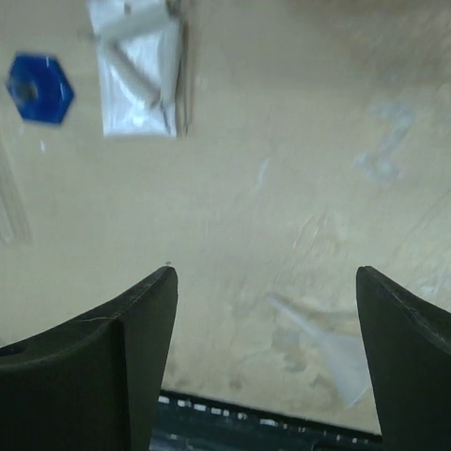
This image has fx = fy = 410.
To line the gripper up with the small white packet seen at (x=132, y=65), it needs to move 10 cm left.
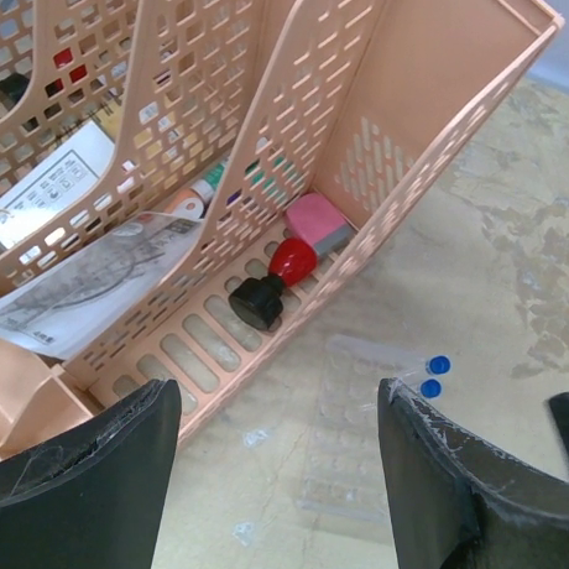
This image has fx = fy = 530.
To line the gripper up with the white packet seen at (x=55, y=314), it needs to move 14 cm left.
